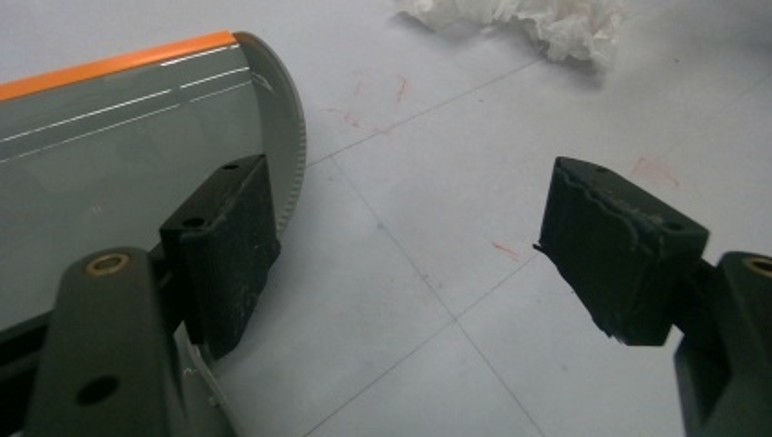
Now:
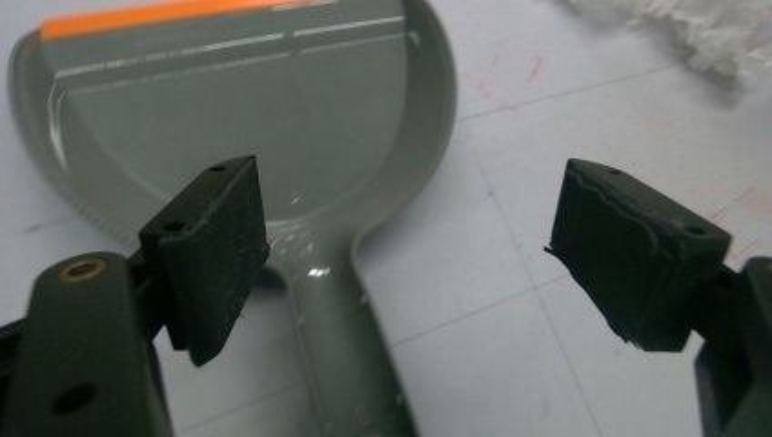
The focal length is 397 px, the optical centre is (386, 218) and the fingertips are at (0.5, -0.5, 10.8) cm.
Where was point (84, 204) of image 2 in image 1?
out of view
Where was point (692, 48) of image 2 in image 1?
[545, 42]
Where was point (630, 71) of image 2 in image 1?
[497, 74]
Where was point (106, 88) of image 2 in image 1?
out of view
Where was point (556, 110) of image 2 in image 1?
[432, 124]
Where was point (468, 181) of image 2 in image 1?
[352, 218]
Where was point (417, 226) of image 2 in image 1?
[301, 284]
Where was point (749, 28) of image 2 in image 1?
[585, 14]
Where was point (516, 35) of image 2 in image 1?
[374, 61]
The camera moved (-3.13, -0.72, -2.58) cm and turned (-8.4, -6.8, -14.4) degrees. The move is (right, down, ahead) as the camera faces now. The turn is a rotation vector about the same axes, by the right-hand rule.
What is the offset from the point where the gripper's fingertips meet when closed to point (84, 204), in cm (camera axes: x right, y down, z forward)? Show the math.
Match in image 1: out of view, so can't triangulate
Depth ≈ 16.1 cm
Right of the camera ≈ -12.4 cm
Down from the camera ≈ -0.6 cm
From the fingertips = (right, down, depth) − fingertips = (-12.4, -0.6, 16.1) − (0.5, -0.5, 10.8) = (-12.9, -0.1, 5.3) cm
Between the fingers? no
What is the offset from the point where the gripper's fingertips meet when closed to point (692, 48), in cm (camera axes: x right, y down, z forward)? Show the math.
Match in image 1: (545, 42)
Lens distortion: small
With the camera's turn undone = (545, 42) rotated by (8.4, 6.8, 14.4) degrees = (671, 12)
Parallax in y = 12 − 48 = -36 px
Pixels from centre = 12 − 218 = -206 px
Depth = (focal length × move down − pixels from centre × move ahead) / parallax = (397 × (-0.72) − (-206) × (-2.58)) / (-36) = (-285.84 − 531.48) / (-36) = -817.32 / (-36) = 22.7 cm
Right of the camera ≈ 17.7 cm
Down from the camera ≈ -9.9 cm
From the fingertips = (right, down, depth) − fingertips = (17.7, -9.9, 22.7) − (0.5, -0.5, 10.8) = (17.2, -9.4, 11.9) cm
Between the fingers? no
